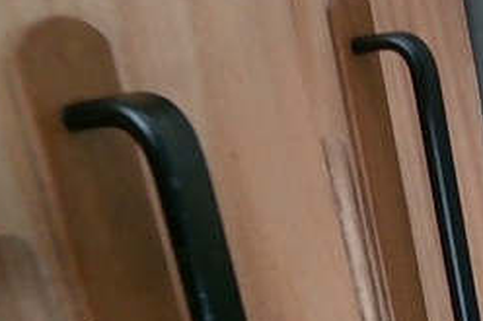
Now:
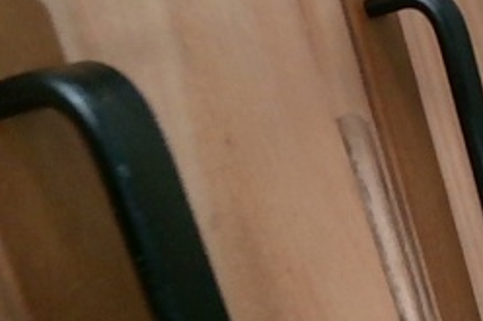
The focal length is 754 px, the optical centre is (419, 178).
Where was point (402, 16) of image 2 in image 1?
[382, 55]
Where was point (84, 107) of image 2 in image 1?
[148, 131]
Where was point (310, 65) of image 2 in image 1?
[303, 93]
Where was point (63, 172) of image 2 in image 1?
[111, 176]
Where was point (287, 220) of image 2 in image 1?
[276, 225]
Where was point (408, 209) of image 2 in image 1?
[374, 221]
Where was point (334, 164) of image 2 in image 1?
[316, 179]
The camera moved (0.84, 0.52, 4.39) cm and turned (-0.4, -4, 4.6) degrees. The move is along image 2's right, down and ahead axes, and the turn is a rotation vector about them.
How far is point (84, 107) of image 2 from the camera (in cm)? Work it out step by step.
Match in image 1: (148, 131)
Lens distortion: small
With the camera's turn undone = (148, 131) rotated by (0.4, 4, -4.6) degrees = (203, 146)
Shift in x = 203 - 84 = 119 px
Pixels from centre = 203 - 419 = -216 px
Depth = (focal length × move right - pixels from centre × move ahead) / shift = (754 × 0.84 - (-216) × 4.39) / 119 = (633.36 - (-948.24)) / 119 = 1581.6 / 119 = 13.3 cm
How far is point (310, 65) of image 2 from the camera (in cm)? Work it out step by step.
Match in image 1: (303, 93)
Lens distortion: small
With the camera's turn undone = (303, 93) rotated by (0.4, 4, -4.6) degrees = (350, 96)
Shift in x = 350 - 310 = 40 px
Pixels from centre = 350 - 419 = -69 px
Depth = (focal length × move right - pixels from centre × move ahead) / shift = (754 × 0.84 - (-69) × 4.39) / 40 = (633.36 - (-302.91)) / 40 = 936.27 / 40 = 23.4 cm
